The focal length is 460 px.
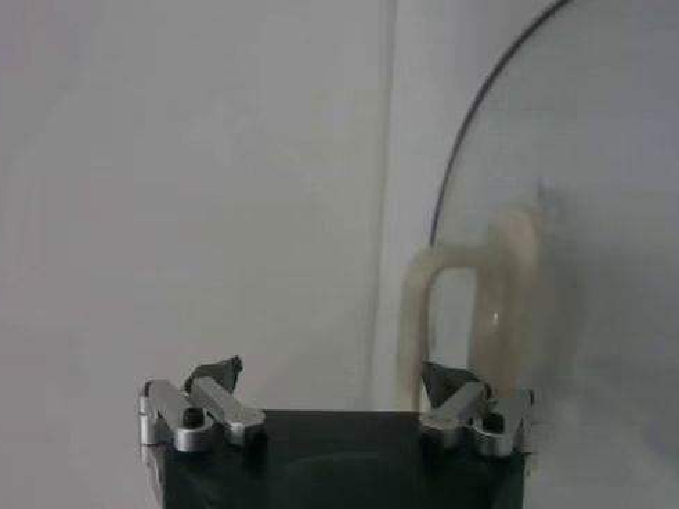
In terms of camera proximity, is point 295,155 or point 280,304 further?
point 280,304

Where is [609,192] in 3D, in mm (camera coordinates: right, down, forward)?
(93, -21, 162)

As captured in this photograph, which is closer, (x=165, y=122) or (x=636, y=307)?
(x=636, y=307)

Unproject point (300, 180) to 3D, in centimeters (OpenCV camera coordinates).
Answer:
(-3.8, -7.1, 44.0)

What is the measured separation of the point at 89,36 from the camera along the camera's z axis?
38.6 cm

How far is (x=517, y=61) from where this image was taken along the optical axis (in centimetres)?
21.6

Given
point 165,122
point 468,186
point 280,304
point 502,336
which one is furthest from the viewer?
point 280,304

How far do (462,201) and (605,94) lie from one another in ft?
0.36

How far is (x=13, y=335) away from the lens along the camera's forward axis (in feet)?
1.45

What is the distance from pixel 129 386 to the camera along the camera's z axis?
47.3cm

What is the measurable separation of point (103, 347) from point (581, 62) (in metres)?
0.47

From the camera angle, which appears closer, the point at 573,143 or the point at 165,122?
the point at 573,143

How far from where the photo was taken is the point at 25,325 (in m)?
0.44

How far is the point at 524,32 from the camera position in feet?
0.68

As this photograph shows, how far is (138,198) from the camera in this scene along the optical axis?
1.398ft

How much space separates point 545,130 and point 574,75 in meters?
0.02

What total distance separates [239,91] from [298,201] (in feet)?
0.37

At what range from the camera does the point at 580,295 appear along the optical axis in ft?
0.58

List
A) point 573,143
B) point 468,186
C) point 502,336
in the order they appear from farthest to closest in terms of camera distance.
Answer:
point 468,186 → point 502,336 → point 573,143

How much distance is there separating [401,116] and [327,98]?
79 mm

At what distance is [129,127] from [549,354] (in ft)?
1.28

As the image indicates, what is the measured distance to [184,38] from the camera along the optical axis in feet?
1.30

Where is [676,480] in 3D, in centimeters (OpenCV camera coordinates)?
(9.9, 6.6, 13.8)
